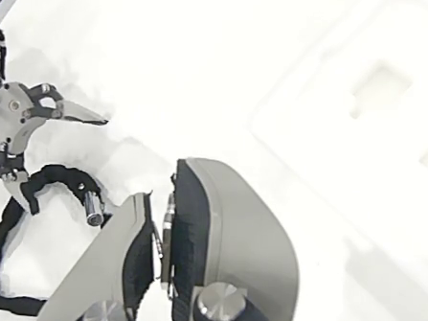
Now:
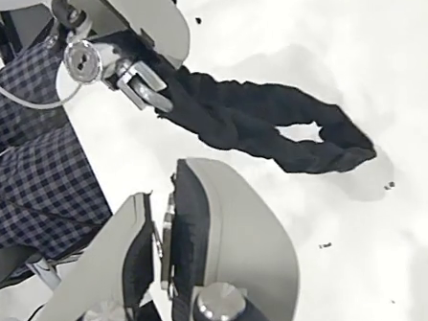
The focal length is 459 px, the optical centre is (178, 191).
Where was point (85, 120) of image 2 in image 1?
out of view
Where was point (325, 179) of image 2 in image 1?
hidden
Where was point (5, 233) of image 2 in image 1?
out of view
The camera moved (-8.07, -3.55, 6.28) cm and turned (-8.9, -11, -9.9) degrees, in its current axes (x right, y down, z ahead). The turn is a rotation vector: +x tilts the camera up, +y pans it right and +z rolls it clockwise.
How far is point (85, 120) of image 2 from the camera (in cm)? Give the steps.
Same point in image 1: out of view, so can't triangulate
Depth ~ 68.4 cm
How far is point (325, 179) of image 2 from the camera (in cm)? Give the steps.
Same point in image 1: hidden, so can't triangulate
Depth ~ 46.0 cm
